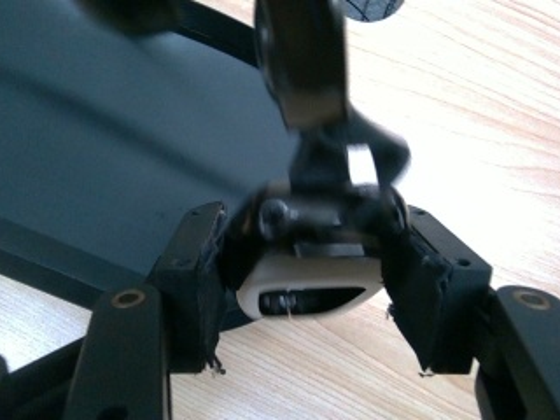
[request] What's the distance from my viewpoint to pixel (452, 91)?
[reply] 219 mm.
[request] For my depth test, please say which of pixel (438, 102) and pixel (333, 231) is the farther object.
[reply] Pixel (438, 102).
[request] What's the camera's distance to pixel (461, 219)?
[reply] 217 mm.
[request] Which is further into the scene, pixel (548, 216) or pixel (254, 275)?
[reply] Pixel (548, 216).
